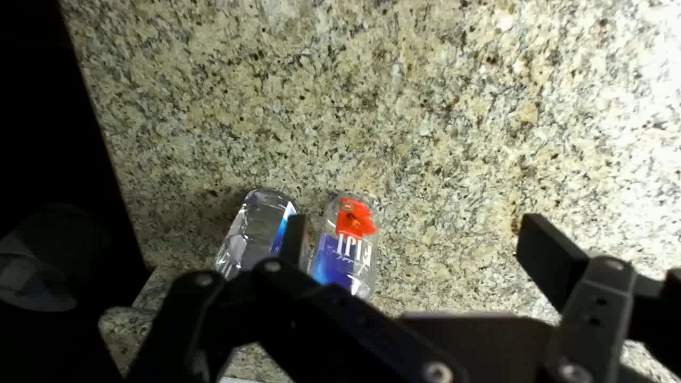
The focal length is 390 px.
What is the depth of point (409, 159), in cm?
43.6
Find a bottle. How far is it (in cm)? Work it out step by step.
Position in the image: (341, 265)
Edges: (320, 235), (376, 253)
Apparent size = √((376 − 320)² + (253 − 235)²) = 59 px
Physical size ≈ 6.5 cm
Distance from the camera = focal length × physical size / apparent size = 390 × 6.5 / 59 = 43.0 cm
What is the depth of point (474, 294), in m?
0.559
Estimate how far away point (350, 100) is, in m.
0.401
